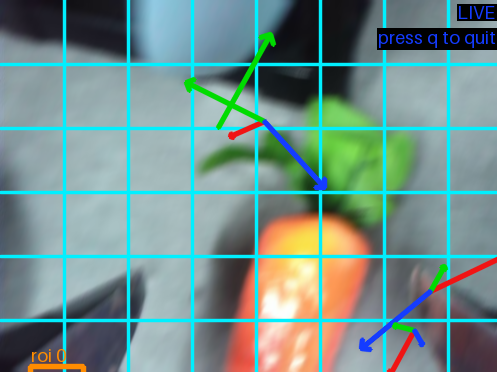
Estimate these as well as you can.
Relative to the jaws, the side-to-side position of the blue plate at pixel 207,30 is 19 millimetres to the left.
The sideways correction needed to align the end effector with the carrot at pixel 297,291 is 5 millimetres to the right.
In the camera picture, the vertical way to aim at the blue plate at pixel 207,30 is up.
